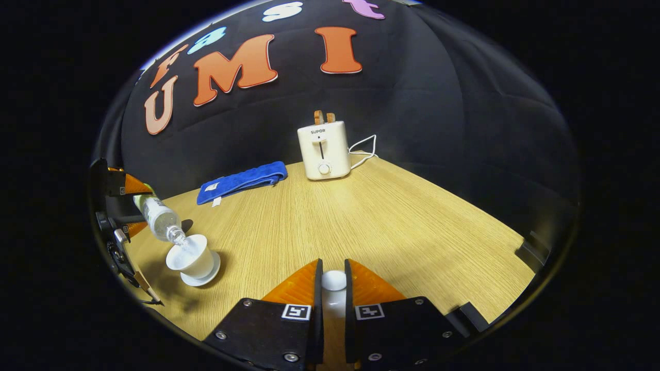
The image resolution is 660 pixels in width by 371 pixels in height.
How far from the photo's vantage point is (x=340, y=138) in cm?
41.3

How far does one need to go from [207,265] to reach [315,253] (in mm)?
152

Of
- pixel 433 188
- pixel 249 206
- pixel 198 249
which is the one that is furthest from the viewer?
pixel 249 206

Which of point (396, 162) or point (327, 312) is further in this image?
point (396, 162)

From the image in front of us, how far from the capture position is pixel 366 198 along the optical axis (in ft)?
1.08

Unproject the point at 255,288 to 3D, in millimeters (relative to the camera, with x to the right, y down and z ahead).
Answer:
(-91, 136, 150)

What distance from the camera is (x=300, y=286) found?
0.10 meters

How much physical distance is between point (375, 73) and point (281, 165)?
0.62 m

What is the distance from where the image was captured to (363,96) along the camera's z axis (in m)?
0.59

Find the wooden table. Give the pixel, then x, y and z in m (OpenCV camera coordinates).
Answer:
(392, 226), at (0.091, 0.063, 0.229)

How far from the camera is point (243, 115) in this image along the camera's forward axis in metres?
0.52

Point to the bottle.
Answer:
[158,216]

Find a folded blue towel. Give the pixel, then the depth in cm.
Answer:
[242,181], 50.4 cm

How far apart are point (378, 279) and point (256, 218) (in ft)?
0.95

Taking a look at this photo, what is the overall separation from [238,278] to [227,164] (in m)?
0.61

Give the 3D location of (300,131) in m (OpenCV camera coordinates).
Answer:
(-0.082, -0.178, 0.413)

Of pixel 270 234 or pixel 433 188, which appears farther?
pixel 433 188

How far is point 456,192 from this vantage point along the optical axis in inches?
24.52

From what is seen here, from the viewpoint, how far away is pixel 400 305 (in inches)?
2.51

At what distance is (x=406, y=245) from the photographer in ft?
0.61

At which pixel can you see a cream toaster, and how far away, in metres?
[324,149], 0.420 metres

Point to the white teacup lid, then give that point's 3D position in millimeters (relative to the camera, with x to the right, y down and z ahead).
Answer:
[334,282], at (3, 82, 110)
